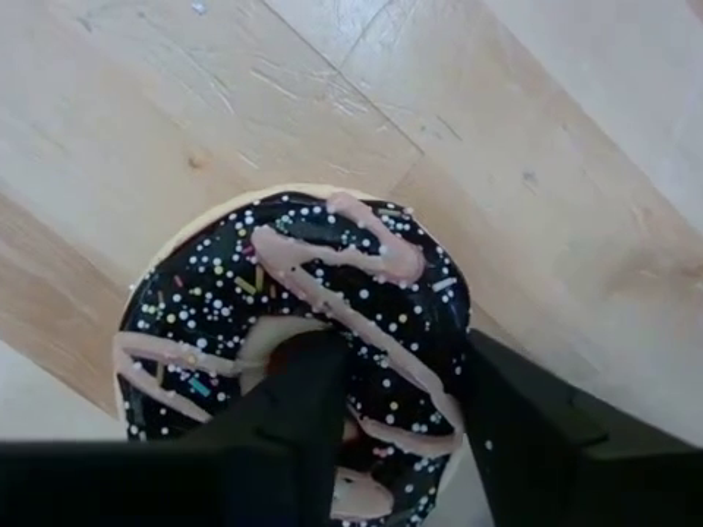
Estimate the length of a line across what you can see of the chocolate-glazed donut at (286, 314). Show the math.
Actual size ≈ 7.4 cm
Opposite edges: (147, 271), (458, 405)
Size in pixels = √((458 − 147)² + (405 − 271)²) = 339 px
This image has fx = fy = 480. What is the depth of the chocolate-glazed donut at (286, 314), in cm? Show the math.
Distance from the camera = focal length × actual size / size in pixels = 480 × 7.4 / 339 = 10.5 cm
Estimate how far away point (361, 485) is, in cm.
10.3
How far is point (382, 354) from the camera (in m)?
0.098
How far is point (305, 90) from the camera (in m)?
0.142
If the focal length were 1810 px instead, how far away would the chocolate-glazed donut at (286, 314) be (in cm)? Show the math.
Distance from the camera = focal length × actual size / size in pixels = 1810 × 7.4 / 339 = 39.5 cm
